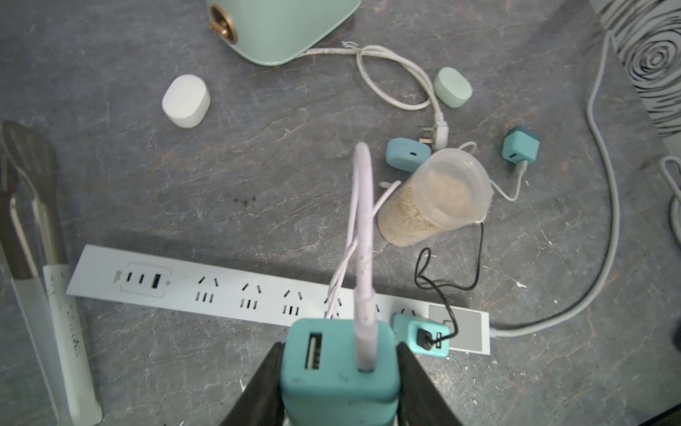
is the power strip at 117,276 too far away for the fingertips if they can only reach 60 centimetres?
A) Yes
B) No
B)
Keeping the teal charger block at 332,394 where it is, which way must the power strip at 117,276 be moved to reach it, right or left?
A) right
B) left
A)
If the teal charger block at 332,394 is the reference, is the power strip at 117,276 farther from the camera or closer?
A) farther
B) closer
A)
